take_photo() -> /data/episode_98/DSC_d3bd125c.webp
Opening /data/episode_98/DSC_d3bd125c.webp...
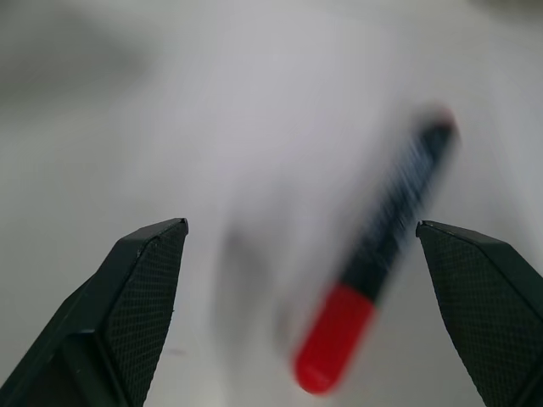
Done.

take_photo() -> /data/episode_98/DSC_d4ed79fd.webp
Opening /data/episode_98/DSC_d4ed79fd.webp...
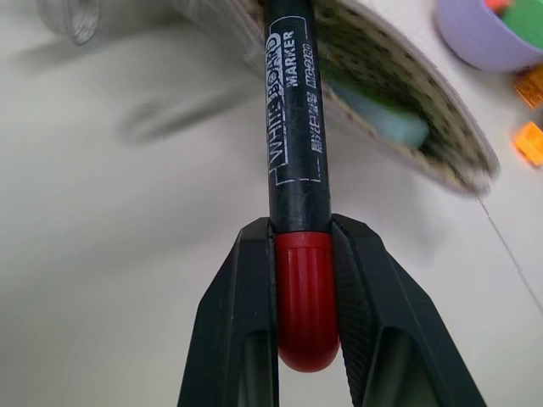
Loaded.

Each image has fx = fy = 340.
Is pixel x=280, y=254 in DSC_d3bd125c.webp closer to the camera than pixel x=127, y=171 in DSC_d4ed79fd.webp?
yes
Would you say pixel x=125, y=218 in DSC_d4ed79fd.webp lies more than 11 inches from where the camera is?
no
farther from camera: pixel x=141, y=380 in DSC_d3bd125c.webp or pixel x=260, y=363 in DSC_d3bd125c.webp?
pixel x=260, y=363 in DSC_d3bd125c.webp
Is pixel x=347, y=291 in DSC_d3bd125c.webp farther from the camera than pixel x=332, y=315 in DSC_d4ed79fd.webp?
yes
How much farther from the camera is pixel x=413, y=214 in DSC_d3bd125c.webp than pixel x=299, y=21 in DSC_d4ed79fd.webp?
1.0 inches
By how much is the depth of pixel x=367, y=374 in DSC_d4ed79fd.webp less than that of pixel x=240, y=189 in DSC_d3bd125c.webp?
3.0 inches
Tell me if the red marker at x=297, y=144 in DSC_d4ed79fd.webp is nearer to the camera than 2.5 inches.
no
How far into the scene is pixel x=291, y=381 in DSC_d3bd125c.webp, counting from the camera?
4.4 inches
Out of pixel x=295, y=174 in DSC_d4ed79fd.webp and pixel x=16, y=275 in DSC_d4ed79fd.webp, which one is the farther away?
pixel x=16, y=275 in DSC_d4ed79fd.webp
